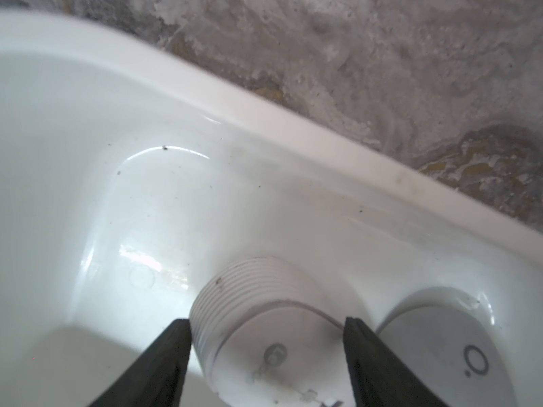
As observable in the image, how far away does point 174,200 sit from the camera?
0.10m

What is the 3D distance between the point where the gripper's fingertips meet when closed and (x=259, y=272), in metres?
0.02

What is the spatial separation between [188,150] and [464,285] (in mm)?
158

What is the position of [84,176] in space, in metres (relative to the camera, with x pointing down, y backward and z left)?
(-0.011, -0.095, 0.079)

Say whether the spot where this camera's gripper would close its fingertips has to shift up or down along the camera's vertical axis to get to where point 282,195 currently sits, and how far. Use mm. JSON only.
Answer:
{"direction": "up", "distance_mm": 53}

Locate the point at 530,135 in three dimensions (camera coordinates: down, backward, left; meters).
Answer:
(-0.032, -0.114, -0.129)

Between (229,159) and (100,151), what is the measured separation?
2.06 inches

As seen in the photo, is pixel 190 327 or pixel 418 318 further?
pixel 418 318

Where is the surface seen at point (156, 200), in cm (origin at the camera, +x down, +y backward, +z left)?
(-0.1, -10.1, 5.1)

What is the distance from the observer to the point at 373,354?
77 mm

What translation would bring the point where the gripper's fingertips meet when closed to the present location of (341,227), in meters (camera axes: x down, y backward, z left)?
(-0.038, -0.018, -0.035)

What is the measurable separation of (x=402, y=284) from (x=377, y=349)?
0.06 m

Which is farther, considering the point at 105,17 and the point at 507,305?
the point at 507,305

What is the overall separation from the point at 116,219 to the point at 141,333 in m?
0.06

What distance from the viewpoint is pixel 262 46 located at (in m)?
0.10

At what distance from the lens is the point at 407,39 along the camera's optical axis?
0.10 m

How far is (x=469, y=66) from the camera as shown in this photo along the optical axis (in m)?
0.10

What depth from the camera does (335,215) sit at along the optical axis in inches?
4.43

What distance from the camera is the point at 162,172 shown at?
9.9 cm

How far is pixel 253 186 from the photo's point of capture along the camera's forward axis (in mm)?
106

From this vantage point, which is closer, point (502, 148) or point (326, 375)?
point (326, 375)

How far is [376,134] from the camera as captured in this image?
4.29 inches

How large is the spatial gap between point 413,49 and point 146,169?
12.9 centimetres

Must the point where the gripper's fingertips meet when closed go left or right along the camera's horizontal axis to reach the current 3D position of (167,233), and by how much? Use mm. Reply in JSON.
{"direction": "left", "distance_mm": 48}

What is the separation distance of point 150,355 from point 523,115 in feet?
0.61
